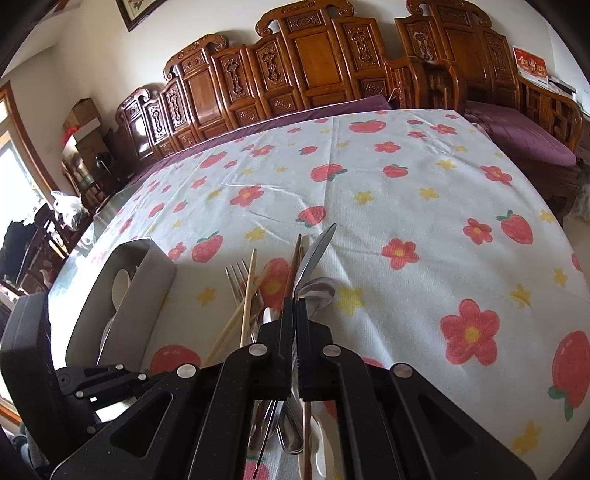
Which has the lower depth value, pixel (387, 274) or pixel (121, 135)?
pixel (387, 274)
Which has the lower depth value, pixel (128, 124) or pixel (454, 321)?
pixel (454, 321)
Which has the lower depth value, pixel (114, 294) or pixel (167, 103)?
pixel (114, 294)
